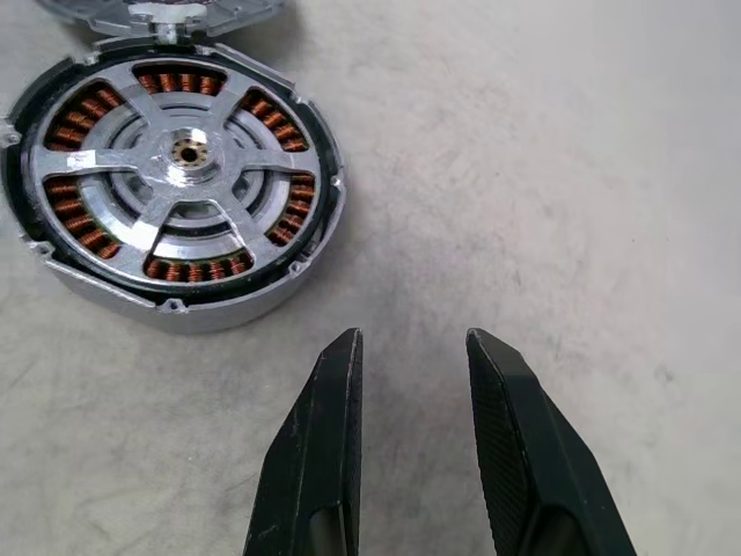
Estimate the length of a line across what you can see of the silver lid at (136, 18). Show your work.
Real size ≈ 6.2 cm
Opposite edges: (63, 18), (264, 18)
Apparent size = 264 - 63 = 201 px
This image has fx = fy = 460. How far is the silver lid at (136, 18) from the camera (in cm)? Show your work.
Distance from the camera = focal length · real size / apparent size = 460 · 6.2 / 201 = 14.2 cm
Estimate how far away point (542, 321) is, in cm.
17.5
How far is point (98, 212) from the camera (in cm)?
11.3
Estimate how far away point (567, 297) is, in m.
0.185
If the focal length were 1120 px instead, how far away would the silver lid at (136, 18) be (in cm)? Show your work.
Distance from the camera = focal length · real size / apparent size = 1120 · 6.2 / 201 = 34.5 cm
